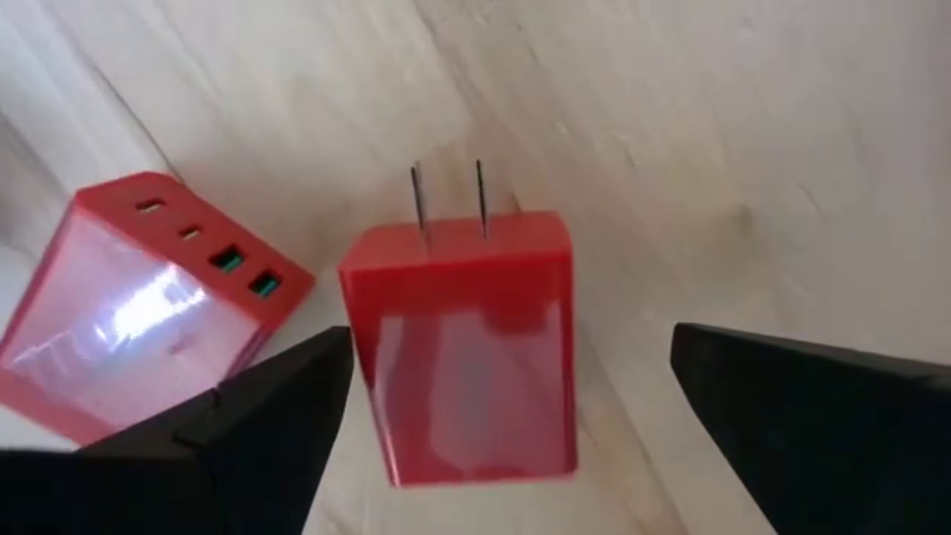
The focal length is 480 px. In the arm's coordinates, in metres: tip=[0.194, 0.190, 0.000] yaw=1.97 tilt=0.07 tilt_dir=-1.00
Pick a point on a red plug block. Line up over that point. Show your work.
Red plug block: at (462, 342)
Going straight down, the gripper lands at: (520, 348)
Error right in the image ≈ -0.012 m
Error up in the image ≈ 0.008 m
Image right, in the arm's axes = (cos(yaw), sin(yaw)) = (cos(1.97), sin(1.97)) = (-0.389, 0.921)
Image up, in the arm's axes = (-sin(yaw), cos(yaw)) = (-0.921, -0.389)
Move = error right × image right + error up × image up = -0.012 × (-0.389, 0.921) + 0.008 × (-0.921, -0.389) = (-0.003, -0.014) m
New position = tip + move = (0.194, 0.190) + (-0.003, -0.014) = (0.191, 0.176) m
Distance to move = √((-0.003)² + (-0.014)²) = 0.014 m
Lined up already (within 0.02 m)? 0.014 < 0.02, so yes
